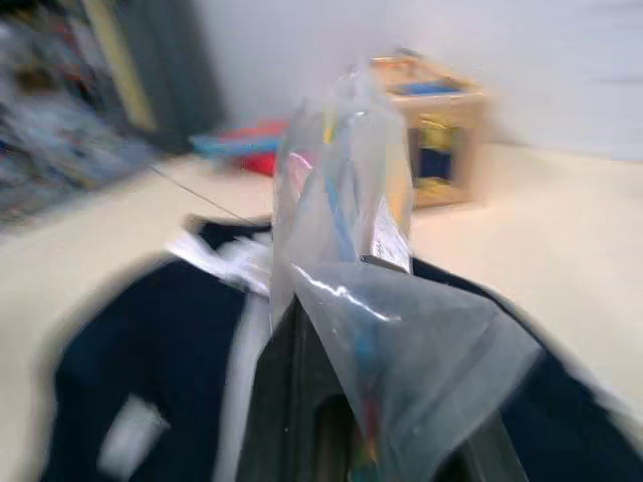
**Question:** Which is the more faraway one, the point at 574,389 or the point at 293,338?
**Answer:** The point at 574,389.

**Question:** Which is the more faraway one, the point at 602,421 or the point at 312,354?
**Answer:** The point at 602,421.

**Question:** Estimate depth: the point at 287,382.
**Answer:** 61 millimetres.

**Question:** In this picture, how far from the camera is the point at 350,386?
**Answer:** 64 millimetres.

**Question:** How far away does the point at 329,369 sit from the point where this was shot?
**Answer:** 62 millimetres.

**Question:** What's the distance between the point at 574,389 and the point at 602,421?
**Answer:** 21 millimetres.

